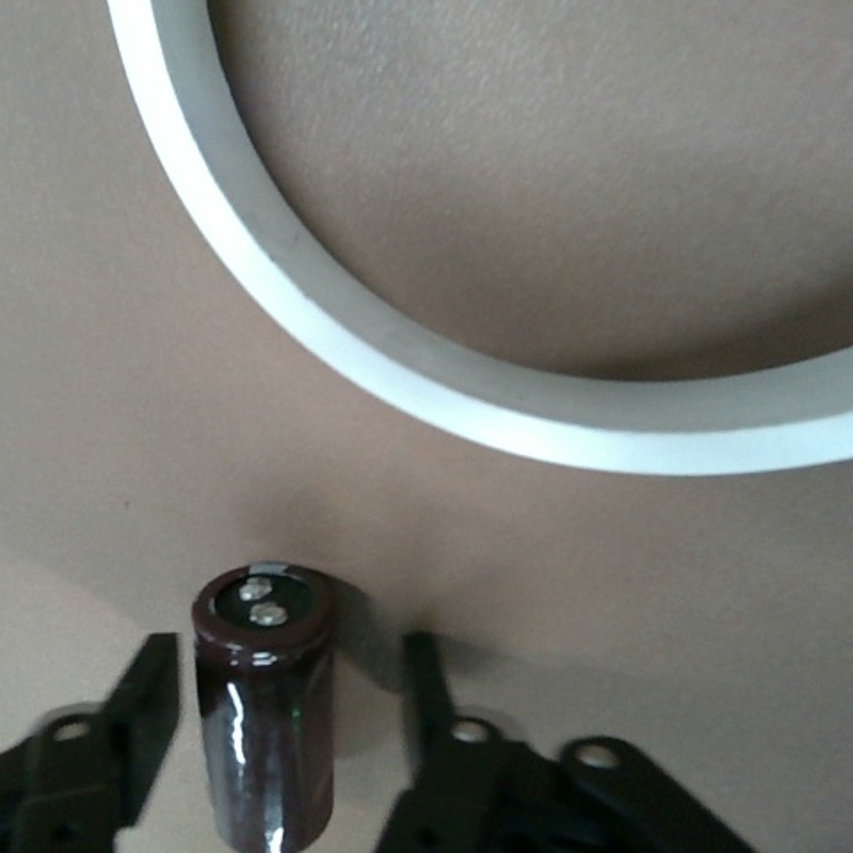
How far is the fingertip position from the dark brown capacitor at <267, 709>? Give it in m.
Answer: It measures 0.030 m.
